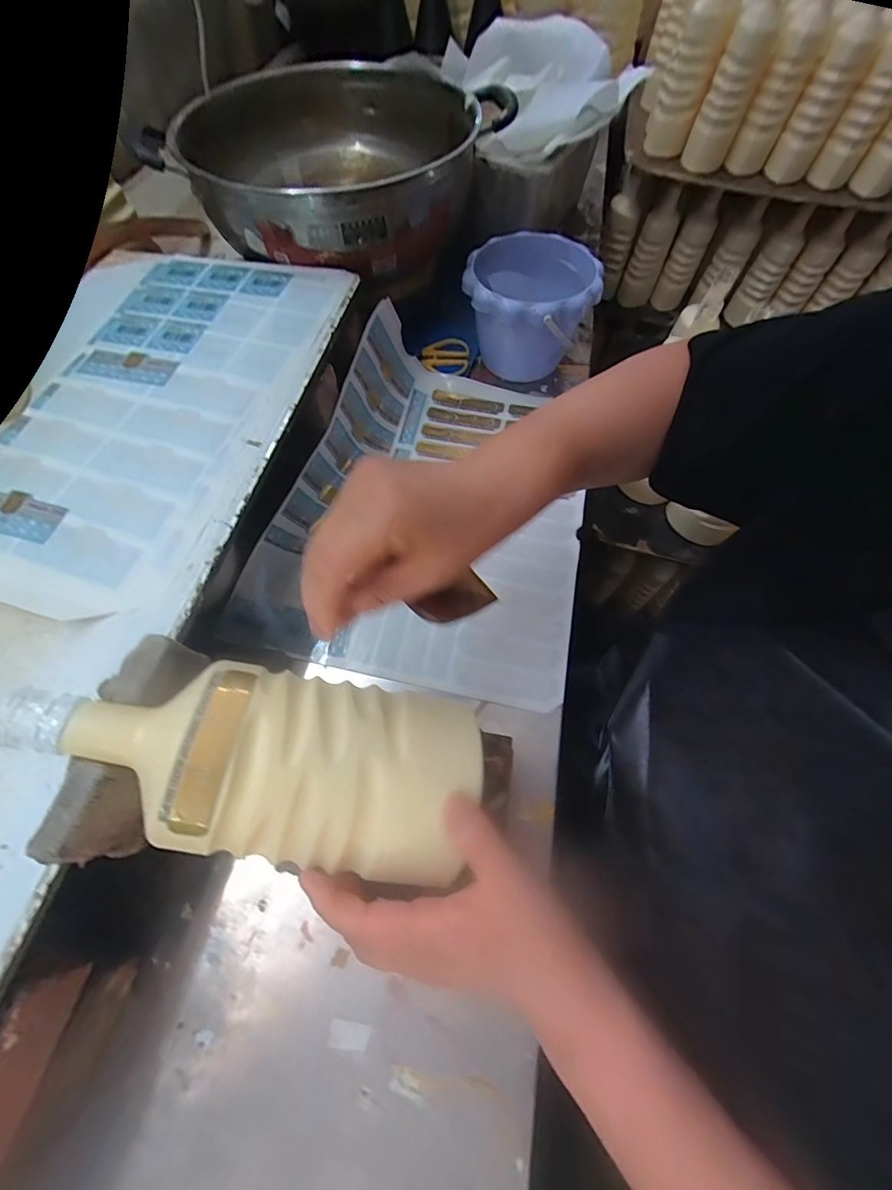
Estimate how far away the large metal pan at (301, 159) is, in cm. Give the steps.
Endpoints: (136, 136), (469, 194)
True size ≈ 37.7 cm
Apparent size = √((469 − 136)² + (194 − 136)²) = 338 px
Focal length ≈ 430 px
Depth = focal length × true size / apparent size = 430 × 37.7 / 338 = 48.0 cm
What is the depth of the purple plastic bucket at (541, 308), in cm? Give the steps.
Endpoints: (532, 232), (532, 384)
True size ≈ 18.9 cm
Apparent size = 384 − 232 = 152 px
Depth = focal length × true size / apparent size = 430 × 18.9 / 152 = 53.5 cm
